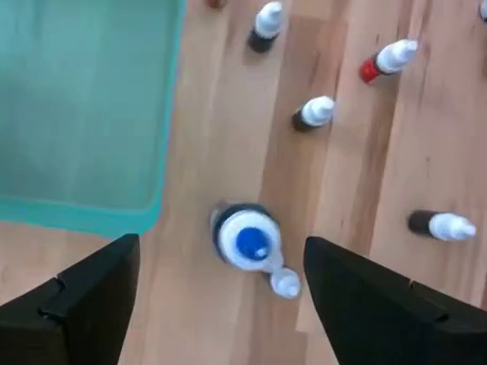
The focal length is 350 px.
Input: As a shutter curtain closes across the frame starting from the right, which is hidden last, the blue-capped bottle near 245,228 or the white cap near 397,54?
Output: the blue-capped bottle
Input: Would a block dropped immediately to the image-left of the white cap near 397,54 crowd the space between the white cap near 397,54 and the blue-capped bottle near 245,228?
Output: yes
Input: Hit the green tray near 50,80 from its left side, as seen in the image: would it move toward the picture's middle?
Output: yes
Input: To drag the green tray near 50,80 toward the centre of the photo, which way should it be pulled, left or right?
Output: right
